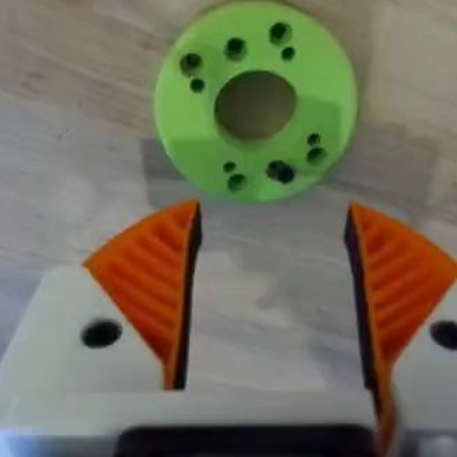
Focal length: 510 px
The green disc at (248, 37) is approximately 9 centimeters in width.
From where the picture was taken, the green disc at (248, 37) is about 21 centimeters away.
